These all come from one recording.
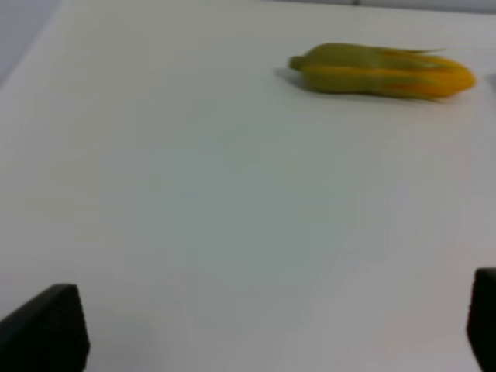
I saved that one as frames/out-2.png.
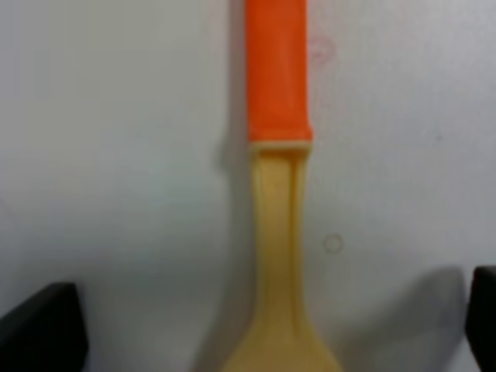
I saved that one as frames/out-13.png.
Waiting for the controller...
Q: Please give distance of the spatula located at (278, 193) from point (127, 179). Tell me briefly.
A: About 0.040m, straight-line.
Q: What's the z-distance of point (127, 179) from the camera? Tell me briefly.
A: 0.124m.
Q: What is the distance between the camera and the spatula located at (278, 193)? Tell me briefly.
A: Around 0.124m.
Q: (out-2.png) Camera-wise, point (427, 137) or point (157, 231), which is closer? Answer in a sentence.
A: Point (157, 231) sits closer.
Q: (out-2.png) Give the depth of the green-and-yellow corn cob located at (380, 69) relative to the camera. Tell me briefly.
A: Depth: 0.464m.
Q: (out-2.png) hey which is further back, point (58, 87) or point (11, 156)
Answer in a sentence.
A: That's point (58, 87).
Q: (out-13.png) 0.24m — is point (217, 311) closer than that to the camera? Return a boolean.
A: true
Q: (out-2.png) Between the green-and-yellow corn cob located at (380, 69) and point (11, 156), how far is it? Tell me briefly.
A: Looks like 0.353m.
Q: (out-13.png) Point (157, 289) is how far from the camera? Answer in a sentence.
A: The camera is 0.127m from point (157, 289).
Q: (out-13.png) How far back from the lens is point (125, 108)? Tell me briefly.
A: Estimated at 0.123m.
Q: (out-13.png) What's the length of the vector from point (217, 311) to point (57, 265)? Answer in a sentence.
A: It's about 0.044m.
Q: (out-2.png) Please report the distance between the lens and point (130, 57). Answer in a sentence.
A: It's 0.524m away.
